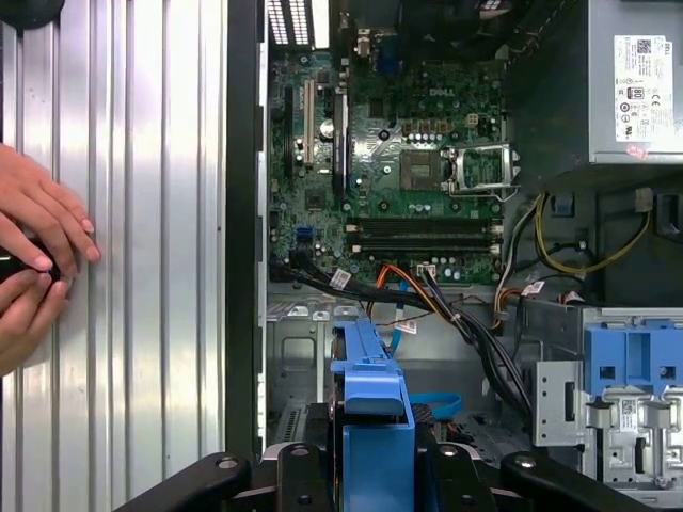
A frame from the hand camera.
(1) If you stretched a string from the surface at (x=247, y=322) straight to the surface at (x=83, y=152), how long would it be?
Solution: From the surface at (x=247, y=322) to the surface at (x=83, y=152) it is 322 mm.
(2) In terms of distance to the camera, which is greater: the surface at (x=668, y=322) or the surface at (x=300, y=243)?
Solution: Between the surface at (x=668, y=322) and the surface at (x=300, y=243), the greater distance from the camera belongs to the surface at (x=300, y=243).
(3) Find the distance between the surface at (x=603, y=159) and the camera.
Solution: The estimated depth of the surface at (x=603, y=159) from the camera is 304 mm.
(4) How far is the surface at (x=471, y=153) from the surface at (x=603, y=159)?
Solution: Going straight from the surface at (x=471, y=153) to the surface at (x=603, y=159) covers 154 mm.
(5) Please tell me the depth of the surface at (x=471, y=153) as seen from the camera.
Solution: Seen from the camera, the surface at (x=471, y=153) lies at a depth of 443 mm.
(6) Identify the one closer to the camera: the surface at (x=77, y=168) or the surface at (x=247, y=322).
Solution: Of the surface at (x=77, y=168) and the surface at (x=247, y=322), nearest the camera position is the surface at (x=247, y=322).
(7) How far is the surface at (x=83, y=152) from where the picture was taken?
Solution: The depth at the surface at (x=83, y=152) is 459 mm.
